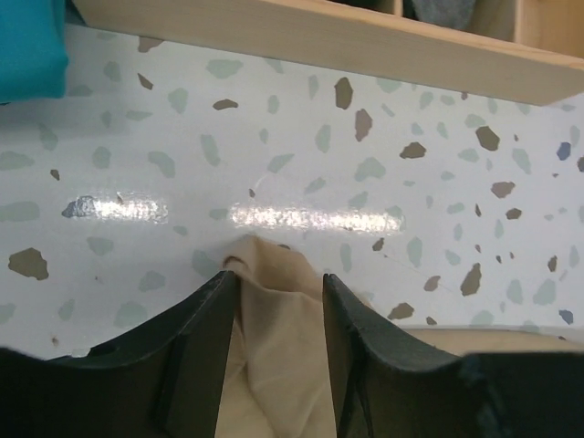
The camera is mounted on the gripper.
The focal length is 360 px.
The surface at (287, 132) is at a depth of 21.6 cm.
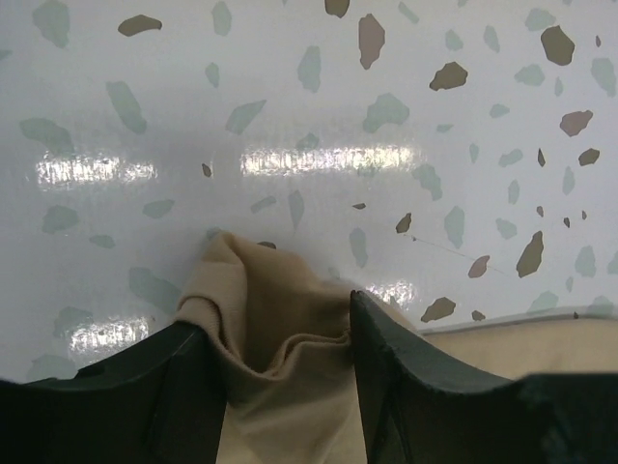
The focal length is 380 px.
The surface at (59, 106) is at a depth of 12.7 cm.
